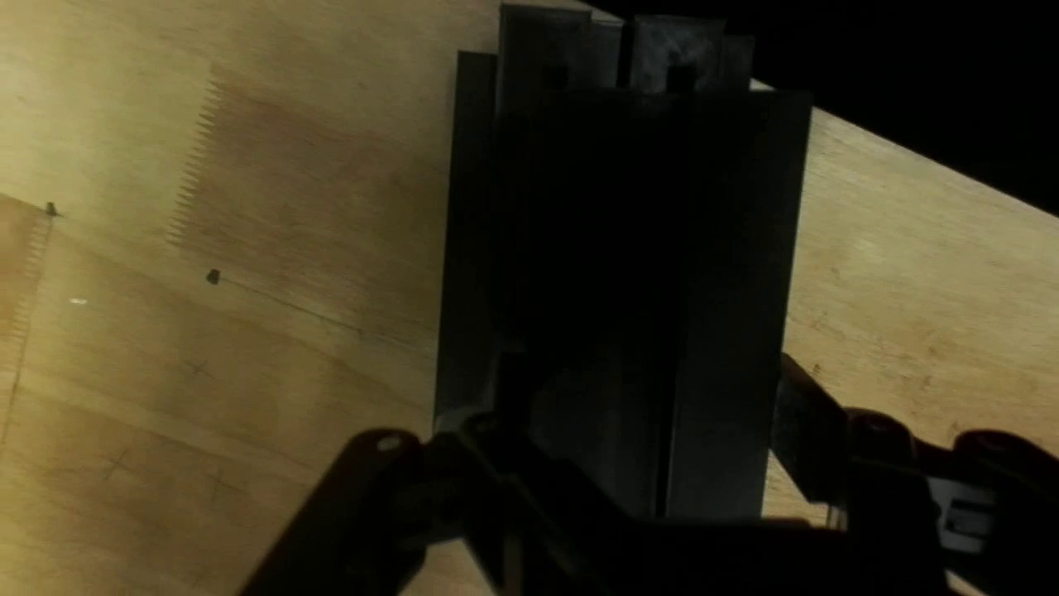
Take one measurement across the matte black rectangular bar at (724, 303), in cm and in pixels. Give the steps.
Physical span ≈ 2.4 cm
Edge pixels: (684, 298), (785, 311)
Span in pixels = √((785 − 684)² + (311 − 298)²) = 102 px
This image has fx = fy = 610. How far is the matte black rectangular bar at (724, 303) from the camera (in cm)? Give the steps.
Depth = focal length × physical span / span in pixels = 610 × 2.4 / 102 = 14.4 cm
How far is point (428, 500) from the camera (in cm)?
11.2
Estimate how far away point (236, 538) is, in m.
0.271
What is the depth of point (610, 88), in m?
0.132
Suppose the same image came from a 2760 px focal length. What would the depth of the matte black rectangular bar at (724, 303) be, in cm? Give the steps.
Depth = focal length × physical span / span in pixels = 2760 × 2.4 / 102 = 64.9 cm
